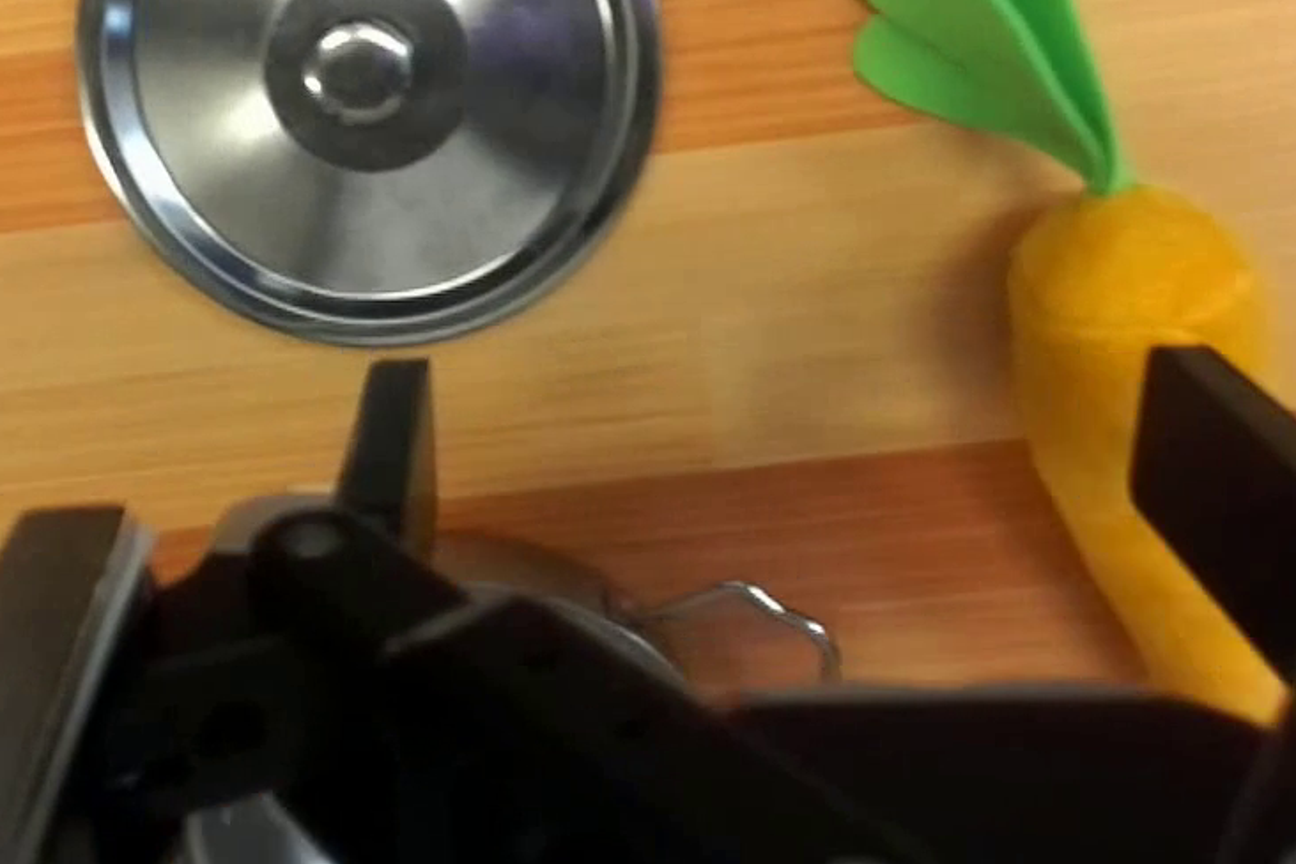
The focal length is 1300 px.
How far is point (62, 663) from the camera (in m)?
0.093
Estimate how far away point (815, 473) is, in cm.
23.9
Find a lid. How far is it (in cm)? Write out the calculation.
Position in the image: (369, 39)
Opposite edges: (80, 72), (658, 33)
Apparent size = sqrt((658 - 80)^2 + (72 - 33)^2) = 579 px
Physical size ≈ 9.9 cm
Distance = focal length * physical size / apparent size = 1300 * 9.9 / 579 = 22.2 cm
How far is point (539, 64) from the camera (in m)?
0.221
